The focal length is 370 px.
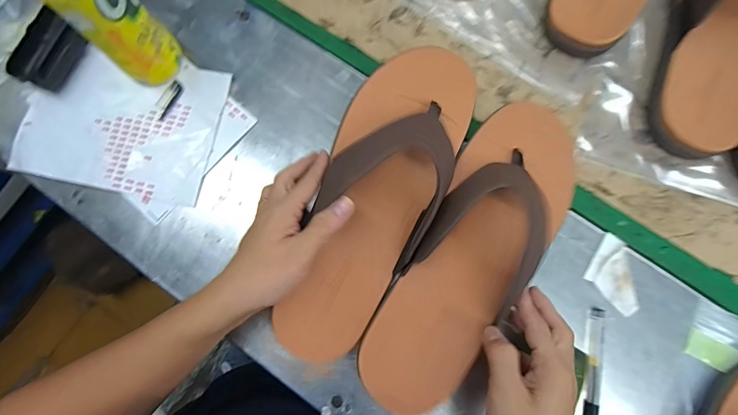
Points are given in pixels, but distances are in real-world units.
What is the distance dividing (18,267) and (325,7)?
3.907 feet

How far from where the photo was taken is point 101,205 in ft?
1.27

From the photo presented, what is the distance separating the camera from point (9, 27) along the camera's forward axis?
0.41m

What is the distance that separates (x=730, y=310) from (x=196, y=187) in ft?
1.75

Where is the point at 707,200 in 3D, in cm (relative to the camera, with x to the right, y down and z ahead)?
(34.2, -0.7, 37.7)

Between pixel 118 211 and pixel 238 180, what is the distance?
0.13 metres

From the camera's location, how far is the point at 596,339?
1.140ft

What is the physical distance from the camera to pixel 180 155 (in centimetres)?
38.5

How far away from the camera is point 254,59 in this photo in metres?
0.41

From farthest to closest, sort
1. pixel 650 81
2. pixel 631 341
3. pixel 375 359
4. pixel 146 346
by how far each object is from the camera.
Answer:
pixel 650 81 > pixel 631 341 > pixel 375 359 > pixel 146 346

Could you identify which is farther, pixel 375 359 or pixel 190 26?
pixel 190 26

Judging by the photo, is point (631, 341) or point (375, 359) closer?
point (375, 359)

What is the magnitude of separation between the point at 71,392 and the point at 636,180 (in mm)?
521

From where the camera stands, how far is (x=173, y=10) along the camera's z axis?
0.42 metres

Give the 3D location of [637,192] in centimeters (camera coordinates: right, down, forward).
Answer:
(27.1, -1.5, 37.6)

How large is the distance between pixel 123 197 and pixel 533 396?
413 millimetres

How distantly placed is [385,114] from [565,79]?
21.0 centimetres

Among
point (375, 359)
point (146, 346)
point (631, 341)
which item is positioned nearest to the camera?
point (146, 346)

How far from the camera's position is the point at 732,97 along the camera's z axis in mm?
364

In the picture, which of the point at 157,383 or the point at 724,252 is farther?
the point at 724,252

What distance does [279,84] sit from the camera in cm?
40.3

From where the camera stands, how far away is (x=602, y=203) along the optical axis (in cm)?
37.6

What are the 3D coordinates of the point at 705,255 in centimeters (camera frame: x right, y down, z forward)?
(33.1, 4.8, 36.7)
